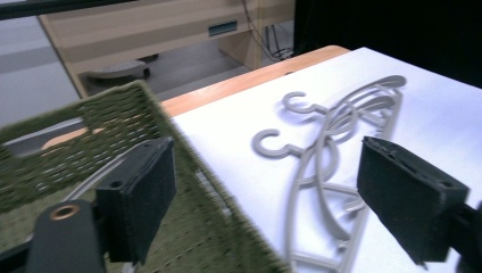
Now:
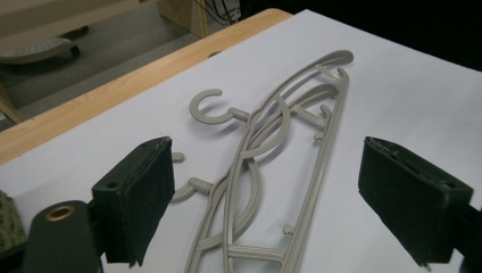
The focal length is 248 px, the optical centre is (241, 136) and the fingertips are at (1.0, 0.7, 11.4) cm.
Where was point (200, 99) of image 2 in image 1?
[290, 97]
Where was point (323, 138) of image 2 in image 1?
[383, 131]
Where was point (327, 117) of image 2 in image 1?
[386, 119]
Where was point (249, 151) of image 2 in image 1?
[330, 131]
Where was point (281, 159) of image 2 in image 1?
[351, 142]
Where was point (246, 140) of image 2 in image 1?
[325, 126]
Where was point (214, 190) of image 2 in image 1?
[304, 153]
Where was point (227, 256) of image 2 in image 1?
[321, 187]
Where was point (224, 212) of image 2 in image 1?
[315, 163]
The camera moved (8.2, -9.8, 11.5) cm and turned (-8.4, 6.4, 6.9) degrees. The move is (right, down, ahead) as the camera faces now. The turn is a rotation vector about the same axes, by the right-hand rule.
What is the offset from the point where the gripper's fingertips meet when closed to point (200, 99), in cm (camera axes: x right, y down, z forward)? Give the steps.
Same point in image 1: (290, 97)
Lens distortion: small
Corrected for the turn = (290, 97) rotated by (8.4, -6.4, -6.9) degrees = (256, 55)
Disparity in x = 256 − 200 = 56 px
Pixels from centre = 256 − 241 = 15 px
Depth = (focal length × move right − pixels from centre × move ahead) / disparity = (248 × 8.2 − 15 × 11.5) / 56 = (2033.6 − 172.5) / 56 = 1861.1 / 56 = 33.2 cm
Right of the camera = (x − centre x) × depth / focal length = (200 − 241) × 33.2 / 248 = -5.5 cm
Down from the camera = (y − centre y) × depth / focal length = (99 − 136) × 33.2 / 248 = -5.0 cm
From the fingertips = (right, down, depth) − fingertips = (-5.5, -5.0, 33.2) − (1.0, 0.7, 11.4) = (-6.5, -5.7, 21.8) cm
Would the fingertips close on that exact spot? no
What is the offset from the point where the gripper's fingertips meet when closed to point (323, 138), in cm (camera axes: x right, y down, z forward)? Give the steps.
Same point in image 1: (383, 131)
Lens distortion: small
Corrected for the turn = (383, 131) rotated by (8.4, -6.4, -6.9) degrees = (347, 81)
Disparity in y = 81 − 138 = -57 px
Pixels from centre = 81 − 136 = -55 px
Depth = (focal length × move down − pixels from centre × move ahead) / disparity = (248 × (-9.8) − (-55) × 11.5) / (-57) = (-2430.4 − (-632.5)) / (-57) = -1797.9 / (-57) = 31.5 cm
Right of the camera = (x − centre x) × depth / focal length = (323 − 241) × 31.5 / 248 = 10.4 cm
Down from the camera = (y − centre y) × depth / focal length = (138 − 136) × 31.5 / 248 = 0.3 cm
From the fingertips = (right, down, depth) − fingertips = (10.4, 0.3, 31.5) − (1.0, 0.7, 11.4) = (9.4, -0.4, 20.1) cm
Would the fingertips close on that exact spot? no
